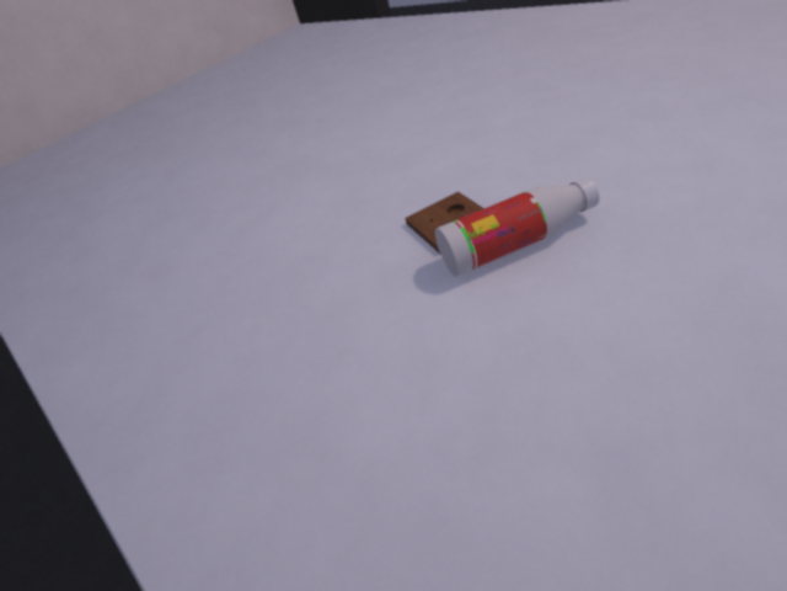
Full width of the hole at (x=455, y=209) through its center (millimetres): 20 millimetres
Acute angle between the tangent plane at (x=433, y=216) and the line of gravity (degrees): 90°
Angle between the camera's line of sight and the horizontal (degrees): 41°
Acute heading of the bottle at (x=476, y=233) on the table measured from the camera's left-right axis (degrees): 19°
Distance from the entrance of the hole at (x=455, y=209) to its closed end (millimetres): 7 millimetres
